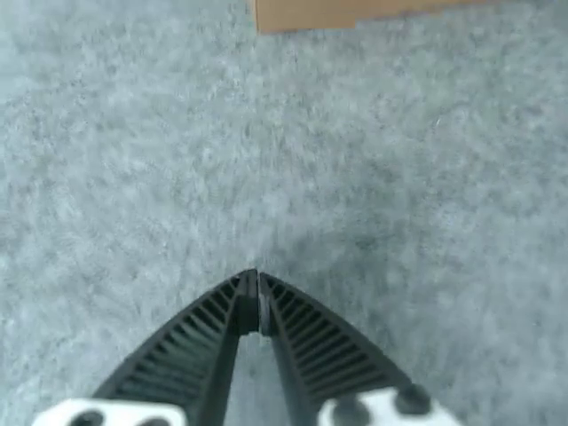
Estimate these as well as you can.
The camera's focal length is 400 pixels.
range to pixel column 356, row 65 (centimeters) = 22.2
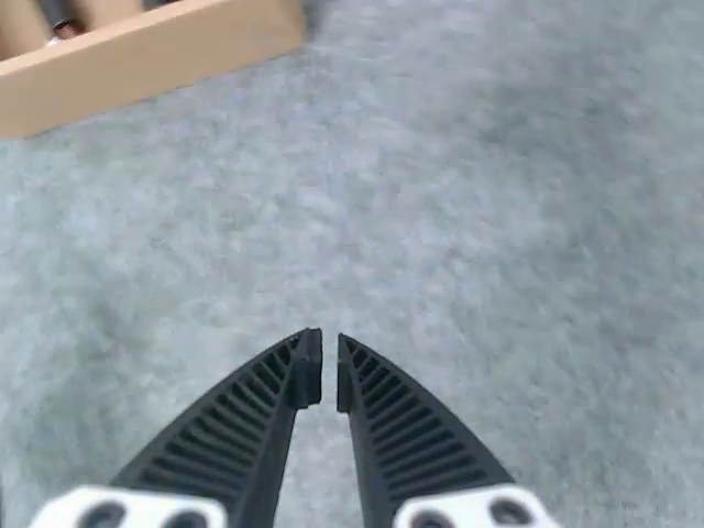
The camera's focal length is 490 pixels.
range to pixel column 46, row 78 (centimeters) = 23.5
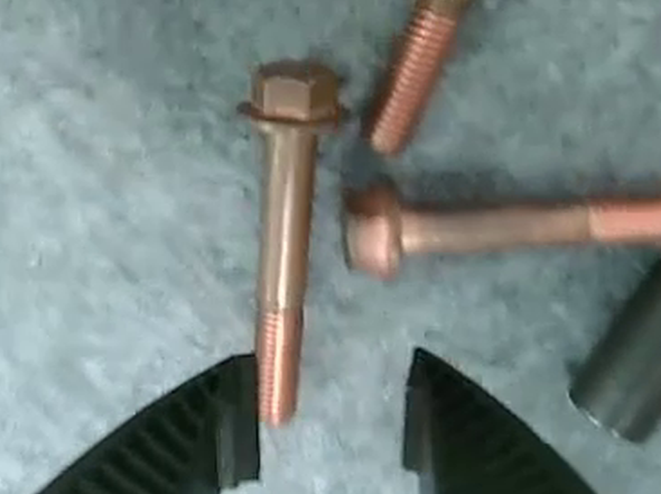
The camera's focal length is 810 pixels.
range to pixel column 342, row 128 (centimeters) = 15.8
